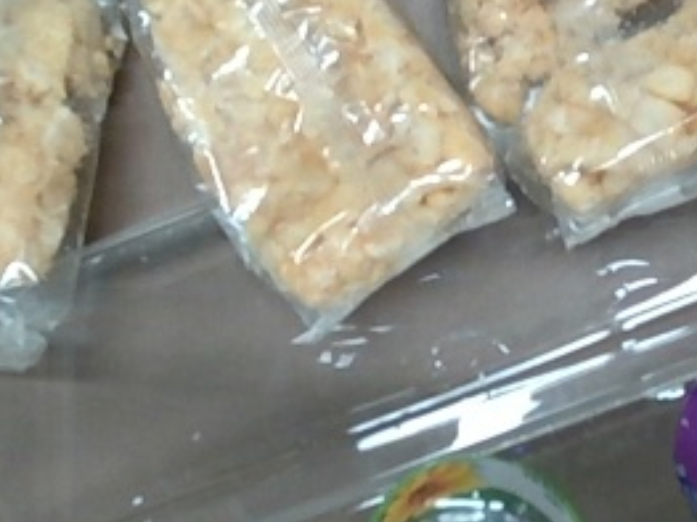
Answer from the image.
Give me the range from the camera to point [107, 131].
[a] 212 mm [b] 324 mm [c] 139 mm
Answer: [b]
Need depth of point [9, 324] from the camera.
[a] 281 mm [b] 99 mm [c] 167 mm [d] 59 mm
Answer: [a]
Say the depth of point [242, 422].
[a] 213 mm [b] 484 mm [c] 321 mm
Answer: [c]
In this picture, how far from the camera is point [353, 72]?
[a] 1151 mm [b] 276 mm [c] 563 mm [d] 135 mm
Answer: [b]
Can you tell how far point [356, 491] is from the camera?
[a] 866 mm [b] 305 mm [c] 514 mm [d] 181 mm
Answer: [b]
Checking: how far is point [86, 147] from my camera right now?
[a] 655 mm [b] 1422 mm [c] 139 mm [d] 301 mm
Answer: [d]
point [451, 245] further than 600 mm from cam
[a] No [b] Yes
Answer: [a]
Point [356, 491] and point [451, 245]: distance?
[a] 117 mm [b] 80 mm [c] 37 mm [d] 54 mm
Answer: [b]
